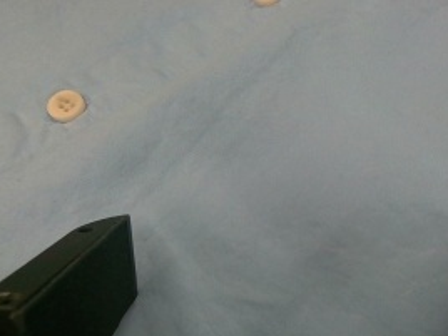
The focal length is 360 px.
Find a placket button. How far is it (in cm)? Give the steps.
Position in the image: (66, 104)
Edges: (47, 106), (86, 106)
Size in the image = 86 − 47 = 39 px
True size ≈ 1.3 cm
Distance from the camera = focal length × true size ÷ size in the image = 360 × 1.3 ÷ 39 = 12.0 cm
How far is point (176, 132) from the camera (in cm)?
11.5
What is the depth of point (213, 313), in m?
0.090
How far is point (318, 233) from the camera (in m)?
0.100
